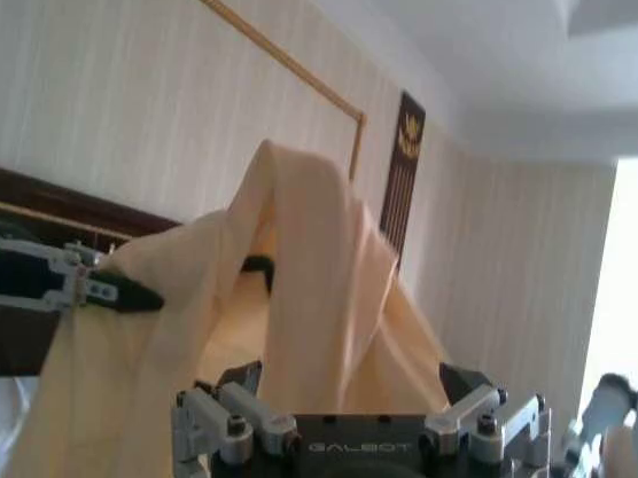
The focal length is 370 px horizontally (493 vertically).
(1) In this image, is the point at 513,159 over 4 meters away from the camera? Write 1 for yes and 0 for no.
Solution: 0
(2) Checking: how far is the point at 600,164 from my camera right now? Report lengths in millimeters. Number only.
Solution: 2818
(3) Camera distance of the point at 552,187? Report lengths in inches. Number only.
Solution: 119.4
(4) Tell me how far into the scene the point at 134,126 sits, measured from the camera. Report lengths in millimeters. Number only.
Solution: 1546
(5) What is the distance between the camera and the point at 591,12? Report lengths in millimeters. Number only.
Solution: 2016
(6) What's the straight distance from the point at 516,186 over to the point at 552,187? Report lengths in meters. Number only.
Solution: 0.276
